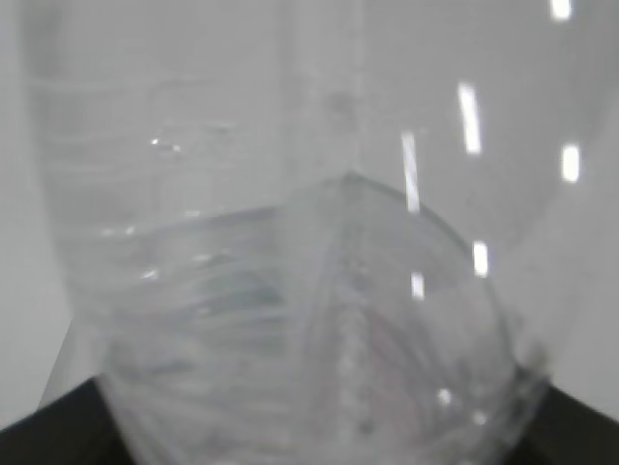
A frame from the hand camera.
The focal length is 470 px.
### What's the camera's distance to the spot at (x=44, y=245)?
45.2 centimeters

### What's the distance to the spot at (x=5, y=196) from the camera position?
40.2 centimeters

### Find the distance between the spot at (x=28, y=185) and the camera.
42.8 centimeters

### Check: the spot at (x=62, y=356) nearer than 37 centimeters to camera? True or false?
false

